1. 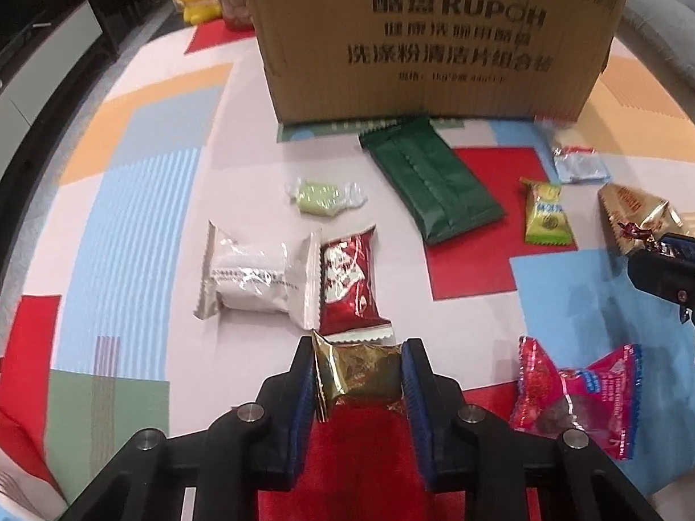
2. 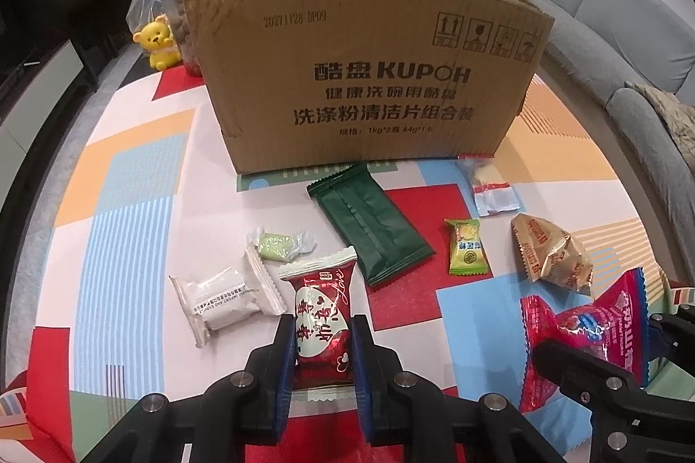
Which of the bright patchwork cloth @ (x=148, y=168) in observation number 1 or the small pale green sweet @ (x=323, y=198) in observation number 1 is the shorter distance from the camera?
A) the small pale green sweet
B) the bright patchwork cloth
A
